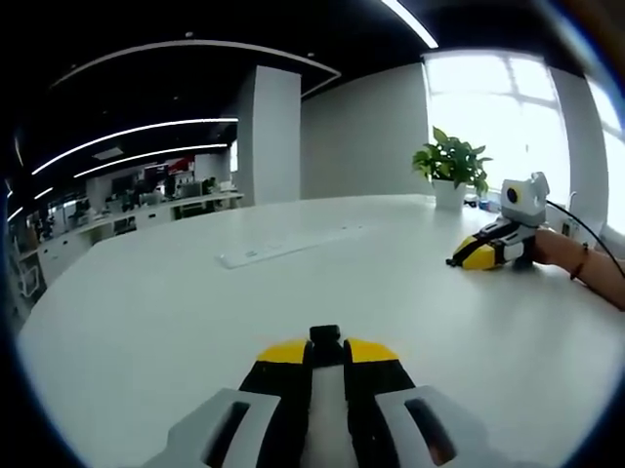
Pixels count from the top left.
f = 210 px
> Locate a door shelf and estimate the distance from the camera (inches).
I can't find the door shelf in this picture.
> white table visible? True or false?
true
